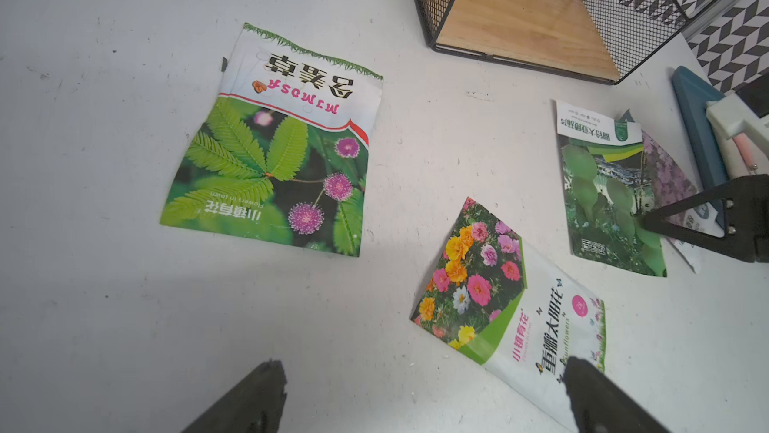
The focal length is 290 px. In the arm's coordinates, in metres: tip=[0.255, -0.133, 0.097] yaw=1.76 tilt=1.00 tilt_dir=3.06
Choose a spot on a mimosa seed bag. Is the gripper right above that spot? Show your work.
Mimosa seed bag: at (276, 156)
Spot straight below the gripper: (345, 357)
Offset right in the image: about -0.056 m
Offset up in the image: about 0.111 m
Image right, in the arm's axes = (cos(yaw), sin(yaw)) = (cos(1.76), sin(1.76)) = (-0.188, 0.982)
Image up, in the arm's axes = (-sin(yaw), cos(yaw)) = (-0.982, -0.188)
Move = offset right * image right + offset up * image up = -0.056 * (-0.188, 0.982) + 0.111 * (-0.982, -0.188) = (-0.098, -0.076) m
Target = tip + move = (0.255, -0.133) + (-0.098, -0.076) = (0.157, -0.209) m
Length of the move = sqrt((-0.098)^2 + (-0.076)^2) = 0.124 m
Lined up (within 0.02 m)? 0.124 >= 0.02, so no
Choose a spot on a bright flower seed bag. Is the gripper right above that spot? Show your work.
Bright flower seed bag: at (510, 296)
Spot straight below the gripper: (345, 357)
Offset right in the image: about 0.120 m
Offset up in the image: about 0.038 m
Image right, in the arm's axes = (cos(yaw), sin(yaw)) = (cos(1.76), sin(1.76)) = (-0.188, 0.982)
Image up, in the arm's axes = (-sin(yaw), cos(yaw)) = (-0.982, -0.188)
Move = offset right * image right + offset up * image up = 0.120 * (-0.188, 0.982) + 0.038 * (-0.982, -0.188) = (-0.060, 0.111) m
Target = tip + move = (0.255, -0.133) + (-0.060, 0.111) = (0.195, -0.022) m
Length of the move = sqrt((-0.060)^2 + 0.111^2) = 0.126 m
Lined up (within 0.02 m)? 0.126 >= 0.02, so no
